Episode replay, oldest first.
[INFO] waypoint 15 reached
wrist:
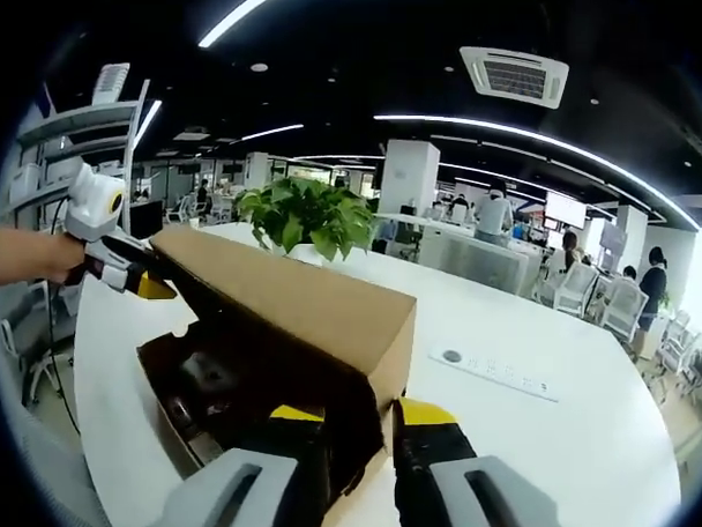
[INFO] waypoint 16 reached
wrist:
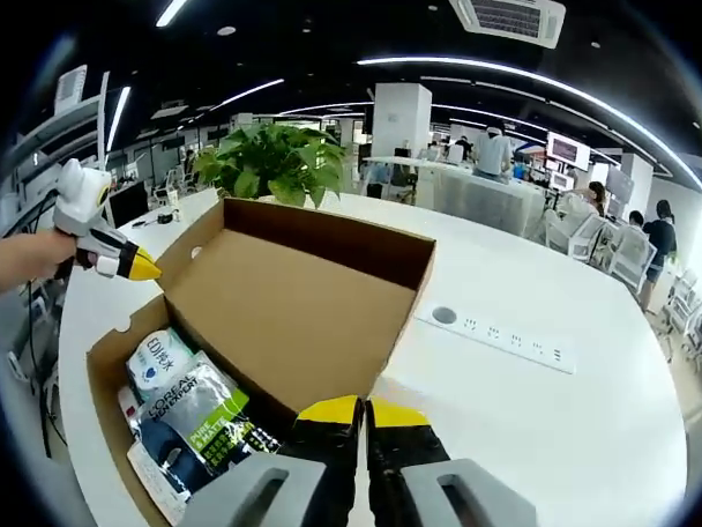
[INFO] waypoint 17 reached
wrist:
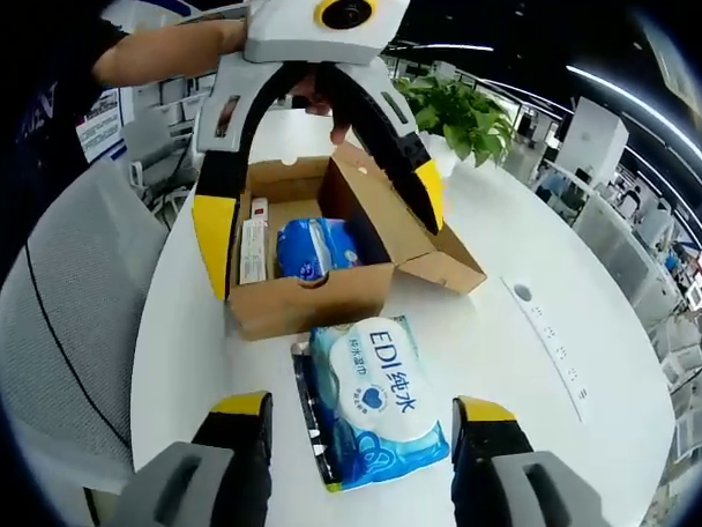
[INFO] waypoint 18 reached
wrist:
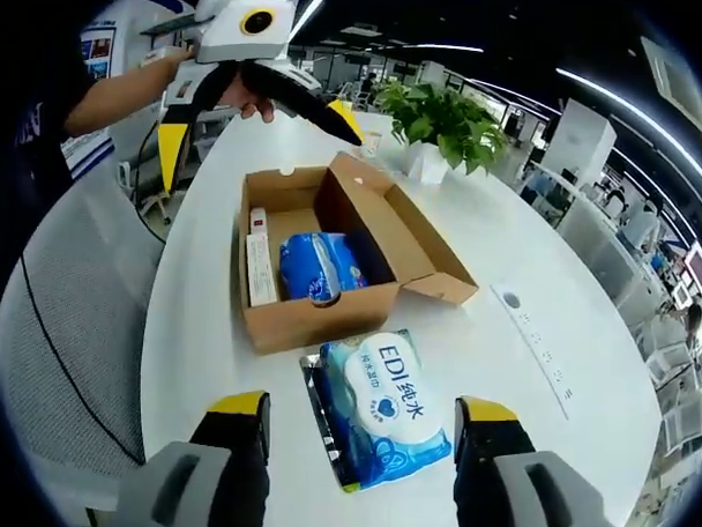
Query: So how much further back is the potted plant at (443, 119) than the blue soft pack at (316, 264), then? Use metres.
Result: 0.23m
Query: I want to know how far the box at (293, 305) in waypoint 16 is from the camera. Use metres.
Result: 0.21m
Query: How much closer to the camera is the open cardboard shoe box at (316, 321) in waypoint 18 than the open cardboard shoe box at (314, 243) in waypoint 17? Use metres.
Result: 0.04m
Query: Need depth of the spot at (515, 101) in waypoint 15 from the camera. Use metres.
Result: 2.23m
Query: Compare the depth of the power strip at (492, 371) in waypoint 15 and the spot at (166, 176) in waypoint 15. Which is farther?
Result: the spot at (166, 176) in waypoint 15
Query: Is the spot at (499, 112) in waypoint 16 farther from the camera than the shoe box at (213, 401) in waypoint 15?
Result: yes
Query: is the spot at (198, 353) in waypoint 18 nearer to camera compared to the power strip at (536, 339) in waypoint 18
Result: yes
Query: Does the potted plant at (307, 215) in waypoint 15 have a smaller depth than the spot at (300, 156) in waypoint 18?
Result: yes
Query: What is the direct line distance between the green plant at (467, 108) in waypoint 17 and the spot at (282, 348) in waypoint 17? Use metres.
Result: 0.64m
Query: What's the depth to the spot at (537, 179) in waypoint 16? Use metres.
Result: 3.81m
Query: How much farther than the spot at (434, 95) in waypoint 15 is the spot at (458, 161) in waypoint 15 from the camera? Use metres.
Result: 2.63m
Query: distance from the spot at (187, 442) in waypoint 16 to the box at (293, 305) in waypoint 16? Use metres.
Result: 0.16m
